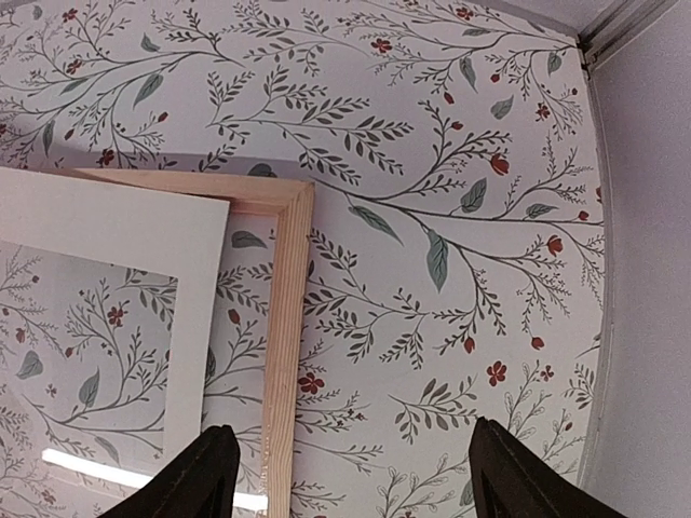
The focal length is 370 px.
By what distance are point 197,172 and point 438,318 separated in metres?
0.19

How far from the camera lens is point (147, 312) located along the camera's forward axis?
0.701 feet

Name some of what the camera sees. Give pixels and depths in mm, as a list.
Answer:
- white mat board (108, 228): 214 mm

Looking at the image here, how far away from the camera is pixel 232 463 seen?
0.10 metres

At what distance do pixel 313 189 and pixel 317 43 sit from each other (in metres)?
0.12

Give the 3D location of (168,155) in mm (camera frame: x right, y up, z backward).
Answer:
(-122, 69, -225)

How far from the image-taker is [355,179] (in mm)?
237

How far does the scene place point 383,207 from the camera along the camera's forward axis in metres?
0.24

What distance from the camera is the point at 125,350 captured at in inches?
8.24

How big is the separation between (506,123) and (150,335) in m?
0.30

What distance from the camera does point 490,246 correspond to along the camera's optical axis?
0.797 feet

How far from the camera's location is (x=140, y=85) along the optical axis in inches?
8.96

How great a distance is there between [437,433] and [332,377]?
84mm

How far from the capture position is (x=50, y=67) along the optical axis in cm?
22.0

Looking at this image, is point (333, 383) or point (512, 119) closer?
point (333, 383)

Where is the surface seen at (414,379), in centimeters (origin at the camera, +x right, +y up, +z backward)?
(4.3, -7.9, -22.8)

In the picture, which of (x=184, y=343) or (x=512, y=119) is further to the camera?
(x=512, y=119)

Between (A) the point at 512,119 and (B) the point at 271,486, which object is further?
(A) the point at 512,119
